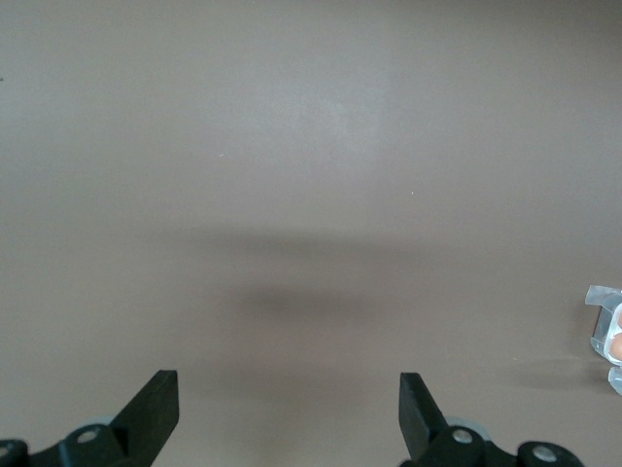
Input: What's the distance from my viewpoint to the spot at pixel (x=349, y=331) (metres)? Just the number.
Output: 0.573
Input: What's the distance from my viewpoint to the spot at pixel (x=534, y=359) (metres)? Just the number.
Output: 0.583
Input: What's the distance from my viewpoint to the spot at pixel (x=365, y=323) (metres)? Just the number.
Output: 0.570
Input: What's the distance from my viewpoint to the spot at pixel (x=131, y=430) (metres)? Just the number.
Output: 0.116
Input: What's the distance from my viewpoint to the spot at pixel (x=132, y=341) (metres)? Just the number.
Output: 0.576
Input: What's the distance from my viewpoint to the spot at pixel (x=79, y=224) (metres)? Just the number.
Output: 0.542
